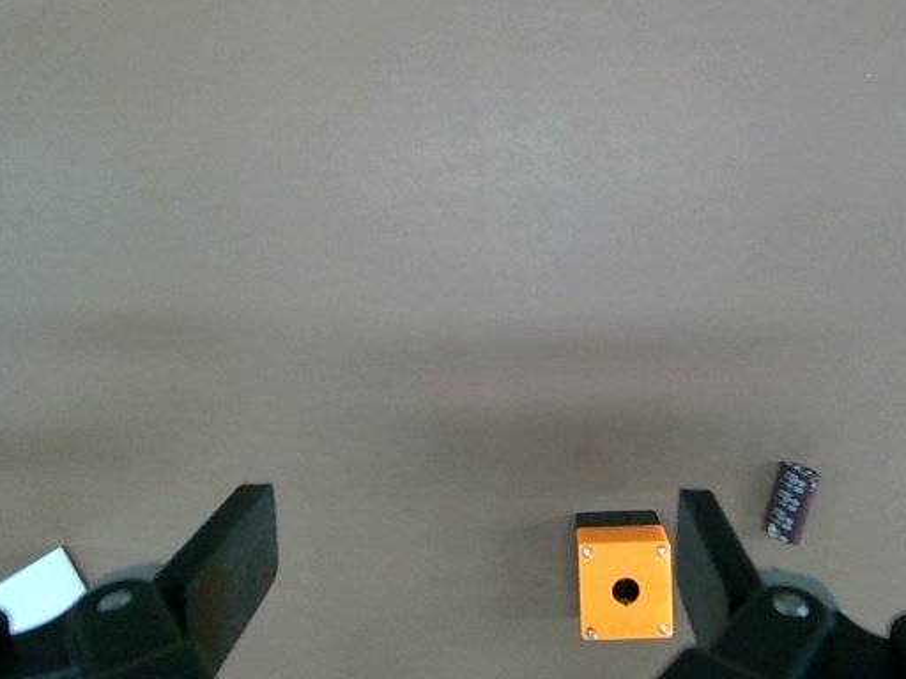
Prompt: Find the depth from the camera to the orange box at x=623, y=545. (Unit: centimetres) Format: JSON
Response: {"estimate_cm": 53.7}

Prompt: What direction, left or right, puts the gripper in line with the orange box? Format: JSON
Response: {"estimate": "right"}

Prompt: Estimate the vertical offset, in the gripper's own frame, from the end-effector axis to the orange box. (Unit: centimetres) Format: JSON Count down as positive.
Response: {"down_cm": 20.9}

